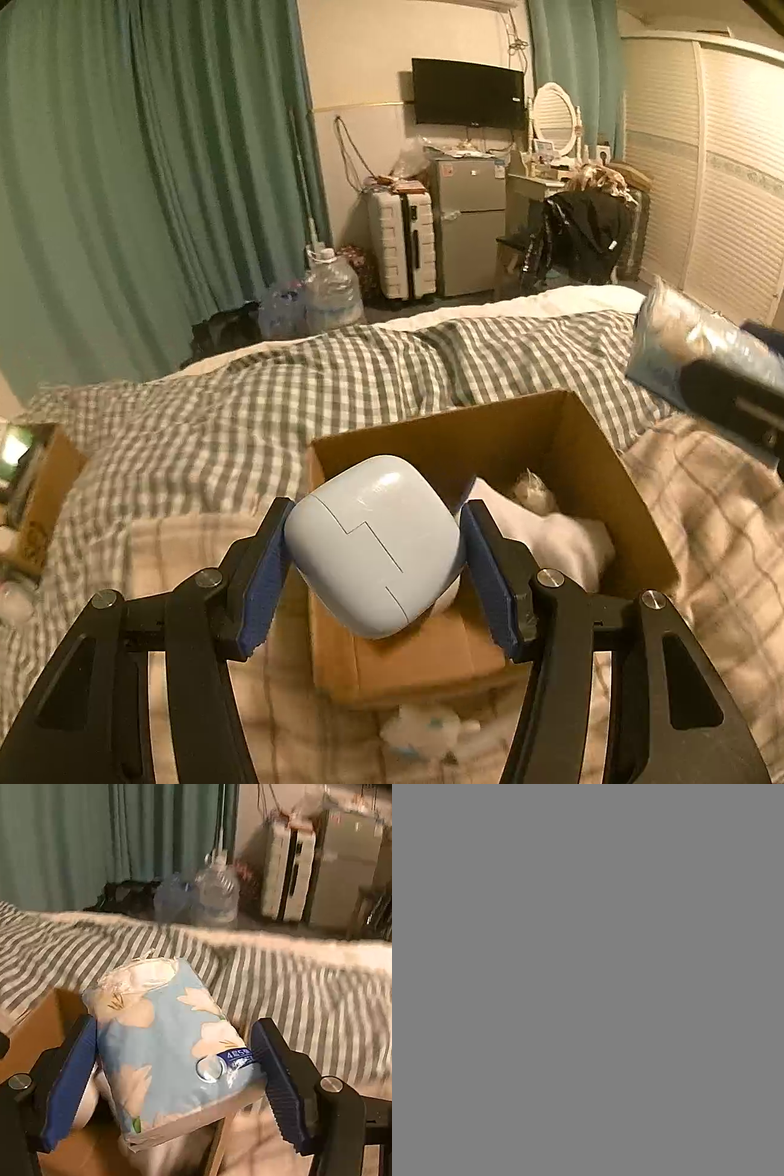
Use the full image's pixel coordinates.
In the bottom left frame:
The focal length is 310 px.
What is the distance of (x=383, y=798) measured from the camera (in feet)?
5.478

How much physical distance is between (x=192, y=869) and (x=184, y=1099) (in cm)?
234.8

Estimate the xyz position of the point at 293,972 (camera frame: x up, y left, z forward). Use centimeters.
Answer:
(0.9, -15.0, 46.9)

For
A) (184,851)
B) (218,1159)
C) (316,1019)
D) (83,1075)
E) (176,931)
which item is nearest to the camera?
(83,1075)

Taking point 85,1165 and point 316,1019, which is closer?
point 85,1165

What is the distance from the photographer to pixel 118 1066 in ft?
0.337

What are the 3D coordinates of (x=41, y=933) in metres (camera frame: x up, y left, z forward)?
(0.082, 0.286, 0.528)

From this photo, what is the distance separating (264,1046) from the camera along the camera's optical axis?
0.333 ft

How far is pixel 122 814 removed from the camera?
2.006m

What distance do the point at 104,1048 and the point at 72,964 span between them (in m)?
0.373

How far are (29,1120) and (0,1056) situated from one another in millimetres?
118

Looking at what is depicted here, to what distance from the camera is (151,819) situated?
6.771 ft

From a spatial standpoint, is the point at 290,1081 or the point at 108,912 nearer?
the point at 290,1081

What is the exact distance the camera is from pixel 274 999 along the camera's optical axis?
421 millimetres

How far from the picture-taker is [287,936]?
187.3 centimetres

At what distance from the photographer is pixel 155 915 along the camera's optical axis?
190.6 cm

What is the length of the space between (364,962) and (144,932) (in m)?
0.486
